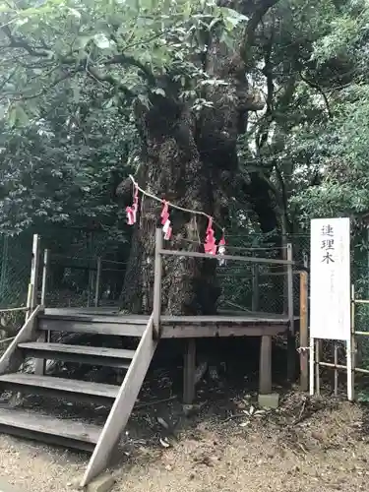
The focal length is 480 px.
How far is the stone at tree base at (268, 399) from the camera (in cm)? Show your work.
Endpoints: (257, 400), (278, 400)
True size ≈ 25.6 cm
Apparent size = 278 - 257 = 21 px
Depth = focal length * true size / apparent size = 480 * 25.6 / 21 = 585.1 cm
